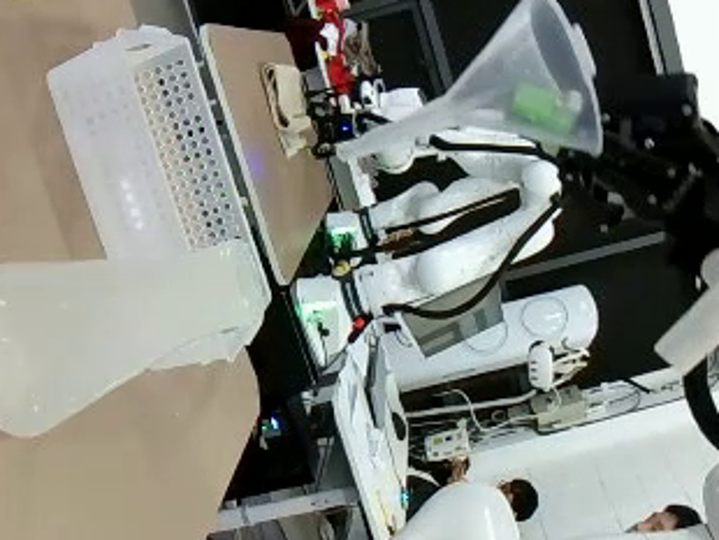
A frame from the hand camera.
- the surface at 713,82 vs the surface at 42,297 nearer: the surface at 42,297
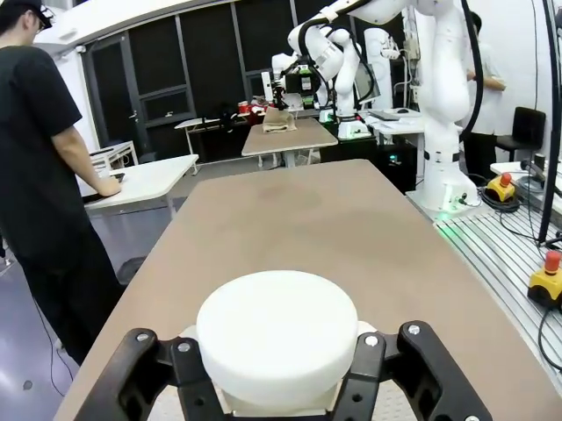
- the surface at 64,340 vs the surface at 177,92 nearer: the surface at 64,340
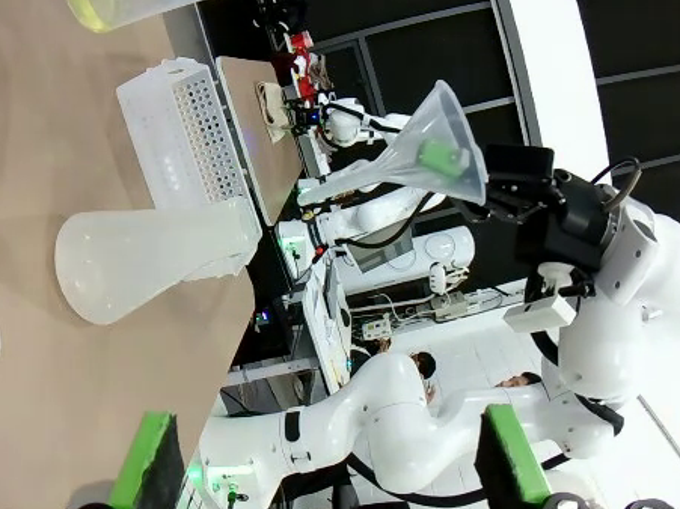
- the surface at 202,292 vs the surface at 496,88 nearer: the surface at 202,292
